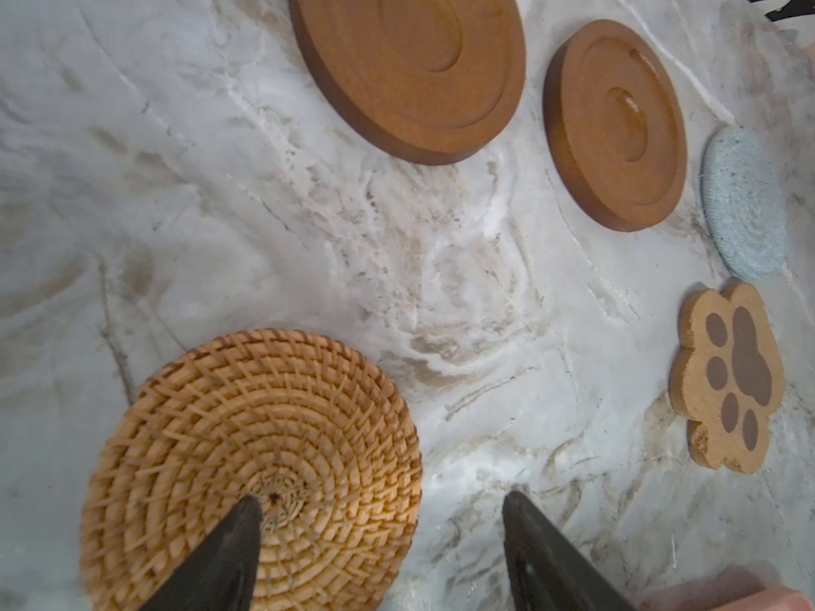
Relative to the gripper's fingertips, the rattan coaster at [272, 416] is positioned 0.036 m to the left, 0.010 m up and 0.025 m forward.
